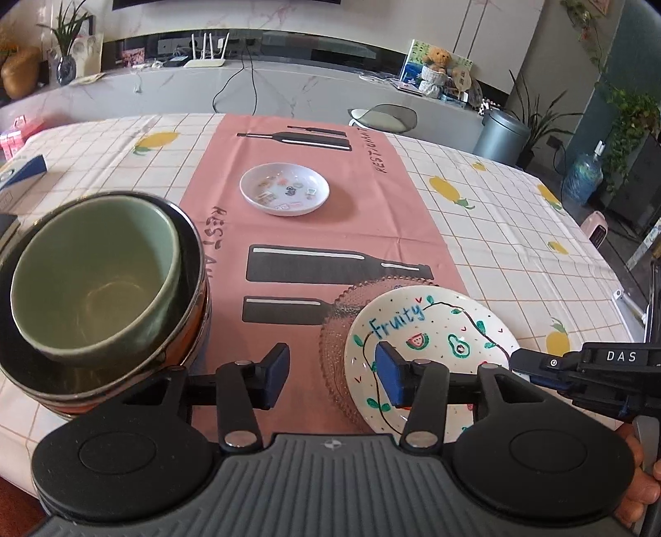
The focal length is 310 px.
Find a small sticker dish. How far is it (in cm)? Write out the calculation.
Location: (285, 194)
Edges: (239, 185), (329, 194)
Size in the image = sqrt((329 - 239)^2 + (194 - 185)^2) = 90 px
Physical size: about 9.7 cm
Distance from the camera = focal length * physical size / size in the image = 310 * 9.7 / 90 = 33.4 cm
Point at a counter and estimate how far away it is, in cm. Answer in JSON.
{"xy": [517, 231], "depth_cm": 39.6}
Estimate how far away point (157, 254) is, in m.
0.147
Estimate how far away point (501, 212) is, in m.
0.423
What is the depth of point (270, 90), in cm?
122.7
